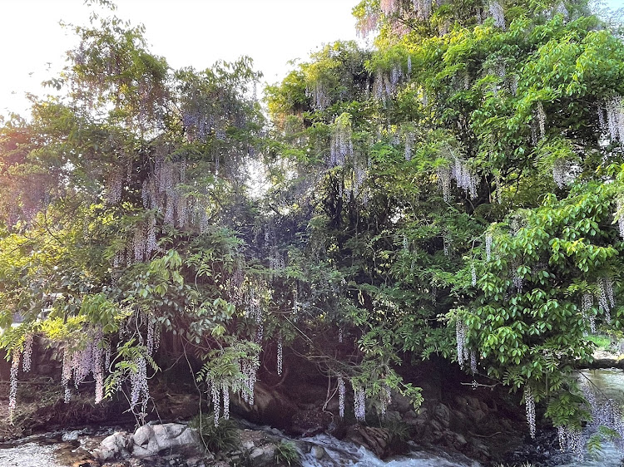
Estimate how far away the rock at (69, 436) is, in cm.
544.9
